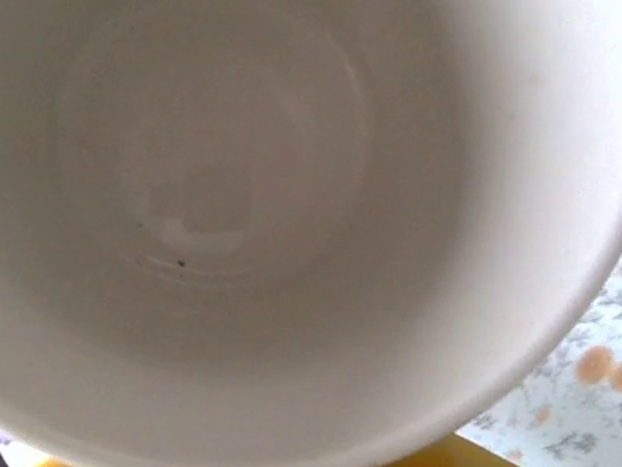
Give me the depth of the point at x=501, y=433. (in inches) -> 25.6 inches
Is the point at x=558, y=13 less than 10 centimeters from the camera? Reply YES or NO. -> YES
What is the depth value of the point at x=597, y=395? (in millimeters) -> 573 millimeters
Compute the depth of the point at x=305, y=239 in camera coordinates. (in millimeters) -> 126 millimeters
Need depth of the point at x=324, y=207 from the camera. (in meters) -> 0.127 meters
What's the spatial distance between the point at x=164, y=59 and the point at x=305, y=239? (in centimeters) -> 4.7 centimeters
